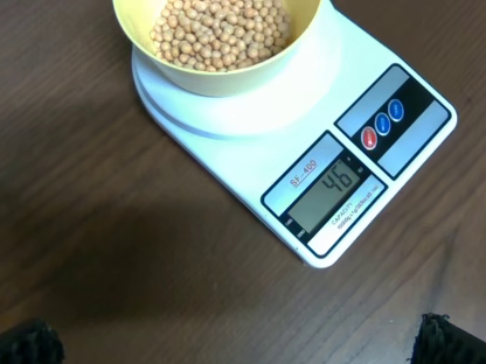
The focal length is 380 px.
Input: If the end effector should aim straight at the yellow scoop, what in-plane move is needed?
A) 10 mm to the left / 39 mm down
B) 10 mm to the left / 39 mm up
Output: B
